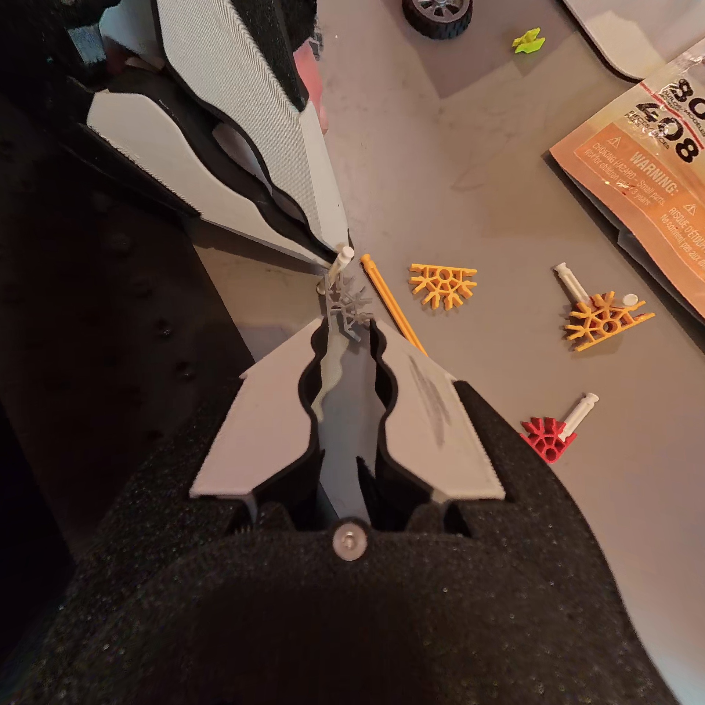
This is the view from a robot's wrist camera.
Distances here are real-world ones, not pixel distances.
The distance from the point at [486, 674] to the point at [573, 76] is 0.302 m.
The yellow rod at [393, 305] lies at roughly 0.161 m from the camera.
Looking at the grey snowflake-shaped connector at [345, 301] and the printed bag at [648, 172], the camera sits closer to the grey snowflake-shaped connector.
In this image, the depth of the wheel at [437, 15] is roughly 0.188 m.
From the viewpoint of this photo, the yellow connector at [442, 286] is 0.168 m away.
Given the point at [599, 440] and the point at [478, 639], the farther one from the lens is the point at [599, 440].
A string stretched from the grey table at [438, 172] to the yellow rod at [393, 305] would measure 0.091 m.
